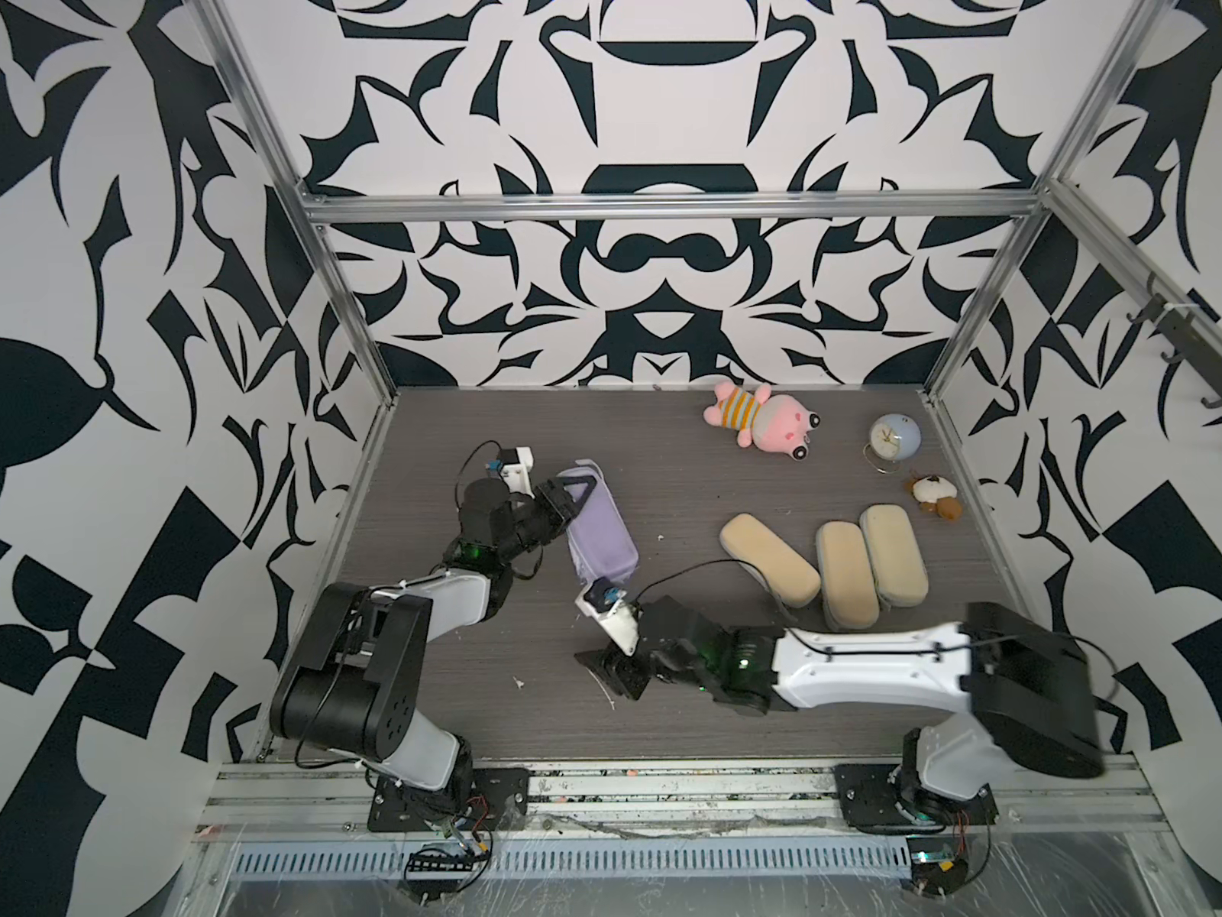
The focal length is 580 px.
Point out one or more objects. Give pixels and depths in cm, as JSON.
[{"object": "pink plush toy", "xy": [771, 422], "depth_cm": 109.4}, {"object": "blue alarm clock", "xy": [895, 438], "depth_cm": 105.1}, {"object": "brown white plush toy", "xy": [935, 494], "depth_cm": 103.1}]
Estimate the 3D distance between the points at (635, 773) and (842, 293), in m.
0.892
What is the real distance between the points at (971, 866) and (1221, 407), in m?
0.606
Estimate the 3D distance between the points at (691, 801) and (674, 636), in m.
0.334
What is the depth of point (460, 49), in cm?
78.8
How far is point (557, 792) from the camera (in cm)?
76.5
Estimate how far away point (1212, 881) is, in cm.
68.4
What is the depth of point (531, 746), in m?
0.801
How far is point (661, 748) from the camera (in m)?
0.799
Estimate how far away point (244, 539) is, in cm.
83.9
